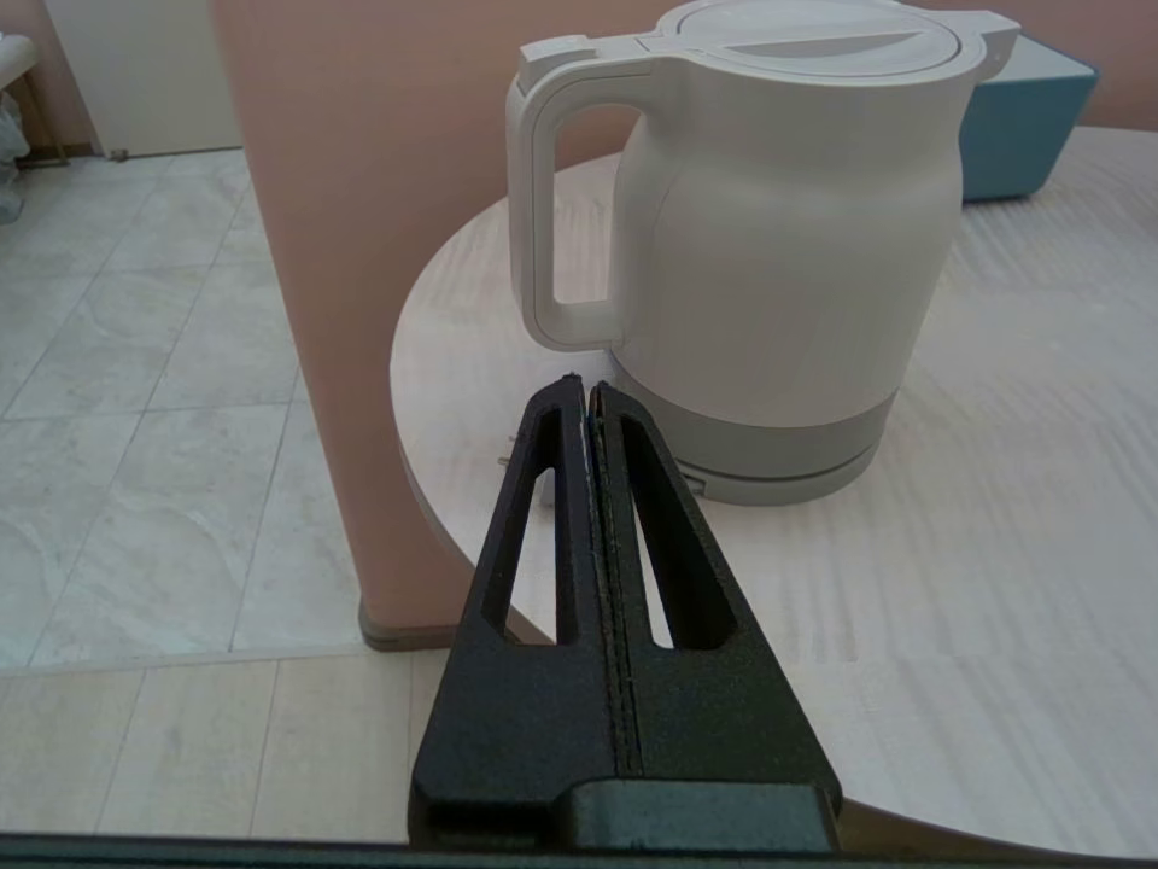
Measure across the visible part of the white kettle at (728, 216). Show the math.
Actual span ≈ 17.5 cm
Edge pixels: (508, 148), (937, 282)
Span in pixels = √((937 − 508)² + (282 − 148)²) = 449 px
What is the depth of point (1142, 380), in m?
0.433
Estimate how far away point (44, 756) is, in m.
1.127
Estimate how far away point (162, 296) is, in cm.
201.3
